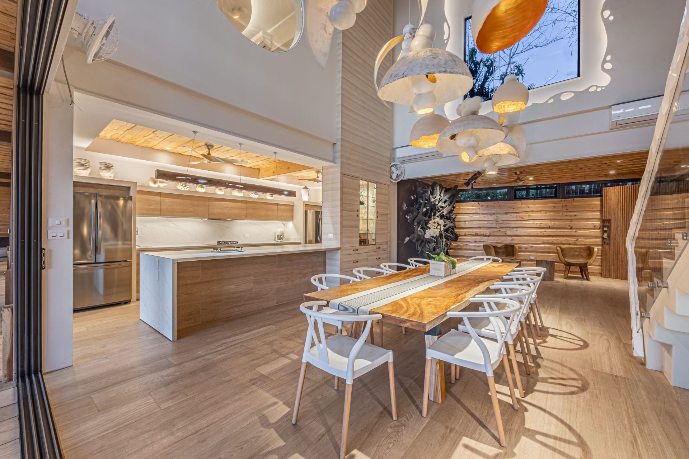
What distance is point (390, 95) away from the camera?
83.5 inches

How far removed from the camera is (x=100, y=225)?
13.8 feet

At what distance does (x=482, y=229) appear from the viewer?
9164 mm

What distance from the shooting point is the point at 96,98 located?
2.66m

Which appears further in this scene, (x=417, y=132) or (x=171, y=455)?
(x=417, y=132)

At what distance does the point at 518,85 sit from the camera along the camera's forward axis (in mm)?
2611

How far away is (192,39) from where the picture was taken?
3.25m

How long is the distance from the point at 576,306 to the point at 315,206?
6.13 m

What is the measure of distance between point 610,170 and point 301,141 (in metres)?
6.07

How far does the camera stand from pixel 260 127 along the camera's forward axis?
4.04 metres

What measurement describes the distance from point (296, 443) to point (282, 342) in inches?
58.6

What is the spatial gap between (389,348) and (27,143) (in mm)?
3601

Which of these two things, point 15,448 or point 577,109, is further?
point 577,109

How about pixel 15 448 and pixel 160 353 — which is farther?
pixel 160 353

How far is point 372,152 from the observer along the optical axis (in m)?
6.14

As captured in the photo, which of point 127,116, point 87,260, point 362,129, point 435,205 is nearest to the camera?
point 127,116

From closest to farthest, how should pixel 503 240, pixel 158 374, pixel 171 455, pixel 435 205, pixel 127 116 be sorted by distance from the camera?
pixel 171 455
pixel 158 374
pixel 127 116
pixel 435 205
pixel 503 240

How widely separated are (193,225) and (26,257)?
4.18m

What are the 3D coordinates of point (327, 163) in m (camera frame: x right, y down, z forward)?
(-0.31, -1.20, 5.25)

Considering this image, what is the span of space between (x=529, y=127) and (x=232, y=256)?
5261mm

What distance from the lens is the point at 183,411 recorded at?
1.92 m

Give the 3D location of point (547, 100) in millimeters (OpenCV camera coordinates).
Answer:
(3398, -2158, 4879)

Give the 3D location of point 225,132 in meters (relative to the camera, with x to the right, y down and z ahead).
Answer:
(-1.48, -1.20, 3.62)
